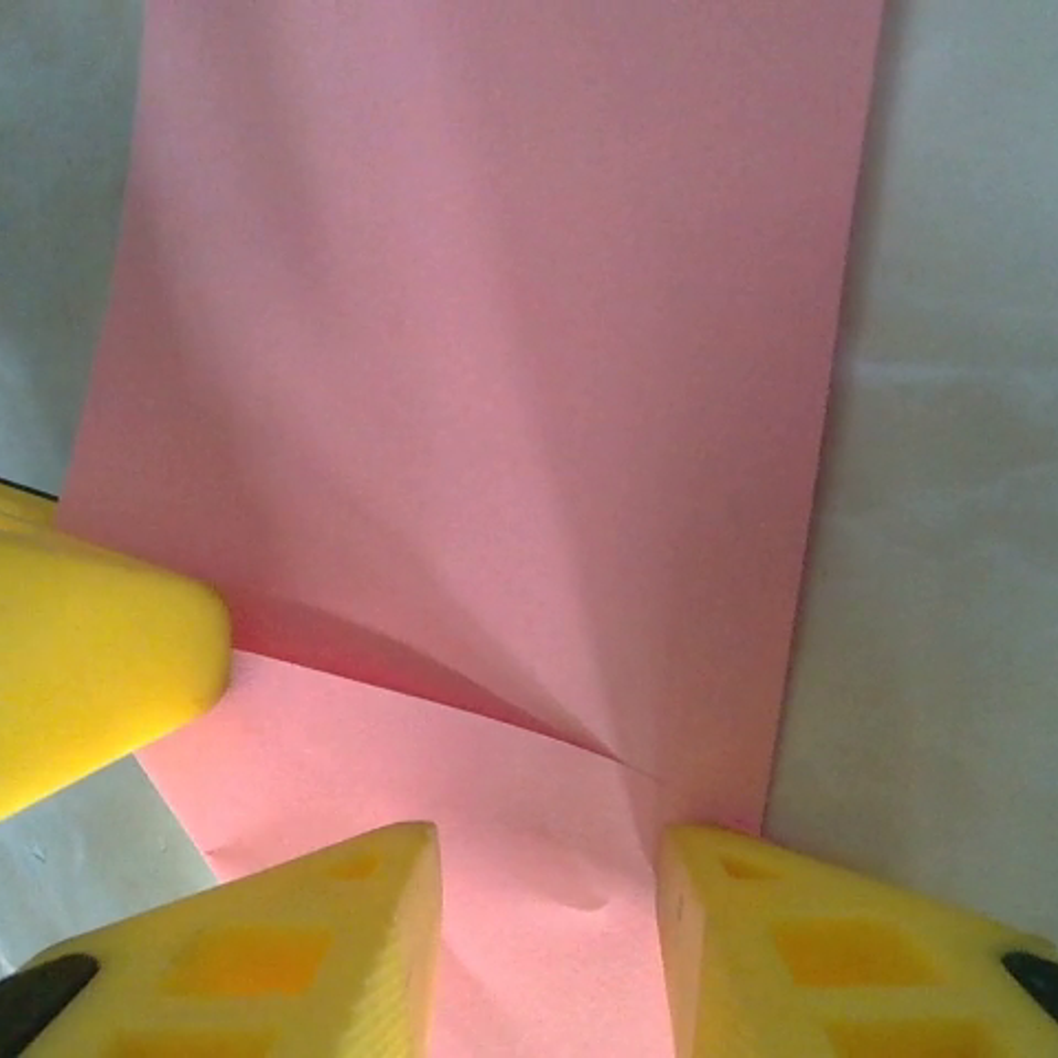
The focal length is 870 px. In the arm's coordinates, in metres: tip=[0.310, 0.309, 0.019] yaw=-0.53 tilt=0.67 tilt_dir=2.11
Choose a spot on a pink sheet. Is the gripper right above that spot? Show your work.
Pink sheet: pixel (466, 353)
Where the gripper would land: (594, 833)
Offset right in the picture ≈ -0.017 m
Offset up in the picture ≈ 0.055 m
Picture right, in the arm's axes = (cos(yaw), sin(yaw)) = (cos(-0.53), sin(-0.53)) = (0.863, -0.506)
Picture up, in the arm's axes = (-sin(yaw), cos(yaw)) = (0.506, 0.863)
Move = offset right × picture right + offset up × picture up = -0.017 × (0.863, -0.506) + 0.055 × (0.506, 0.863) = (0.013, 0.056) m
New position = tip + move = (0.310, 0.309) + (0.013, 0.056) = (0.323, 0.365) m
Length of the move = √(0.013² + 0.056²) = 0.057 m
Lined up (within 0.02 m)? 0.057 ≥ 0.02, so no
